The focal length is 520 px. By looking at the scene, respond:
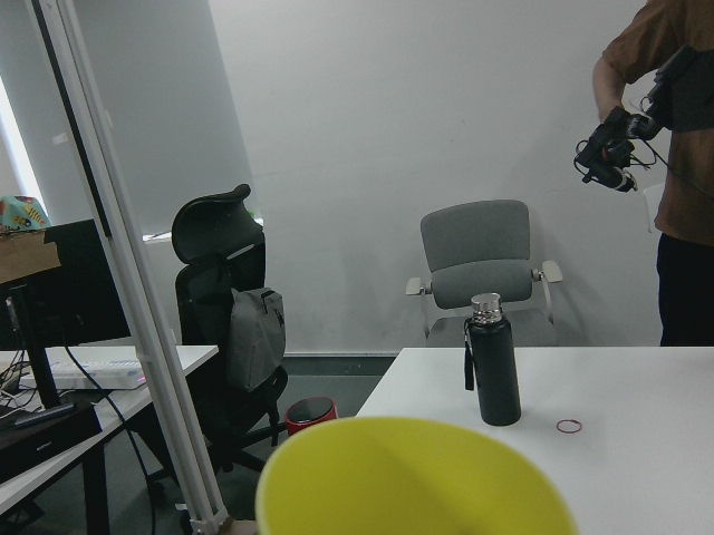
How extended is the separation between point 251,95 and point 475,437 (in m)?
2.357

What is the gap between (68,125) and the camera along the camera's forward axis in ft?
1.626

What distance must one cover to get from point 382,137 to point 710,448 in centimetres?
171.8

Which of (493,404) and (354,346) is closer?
(493,404)

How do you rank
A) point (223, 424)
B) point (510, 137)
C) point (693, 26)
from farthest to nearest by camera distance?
point (510, 137) → point (223, 424) → point (693, 26)

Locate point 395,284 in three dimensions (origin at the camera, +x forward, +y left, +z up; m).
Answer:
(2.359, -0.175, -0.069)

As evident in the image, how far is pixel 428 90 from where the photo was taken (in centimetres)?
198.0

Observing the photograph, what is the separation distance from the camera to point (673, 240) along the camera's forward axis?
1.102 m

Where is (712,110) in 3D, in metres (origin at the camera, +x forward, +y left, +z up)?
(0.728, -0.502, 0.225)

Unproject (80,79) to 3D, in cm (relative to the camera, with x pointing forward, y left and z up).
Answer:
(49.1, 26.3, 18.1)

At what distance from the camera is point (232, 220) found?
68.86 inches

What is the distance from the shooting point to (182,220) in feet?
5.232

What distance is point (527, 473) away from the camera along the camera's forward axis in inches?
7.92

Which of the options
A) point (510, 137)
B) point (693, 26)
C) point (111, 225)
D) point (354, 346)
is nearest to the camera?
point (111, 225)

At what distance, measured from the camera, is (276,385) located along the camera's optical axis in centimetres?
193.2

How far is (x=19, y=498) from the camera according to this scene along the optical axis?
98.3 centimetres

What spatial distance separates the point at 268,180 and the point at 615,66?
65.13 inches

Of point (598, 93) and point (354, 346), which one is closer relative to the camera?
point (598, 93)

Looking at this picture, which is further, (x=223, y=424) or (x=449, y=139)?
(x=449, y=139)

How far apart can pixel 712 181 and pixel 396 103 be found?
1.293 meters

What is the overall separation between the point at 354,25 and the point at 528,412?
5.671ft

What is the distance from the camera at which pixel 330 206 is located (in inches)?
93.19

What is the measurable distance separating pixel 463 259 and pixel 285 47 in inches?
47.60
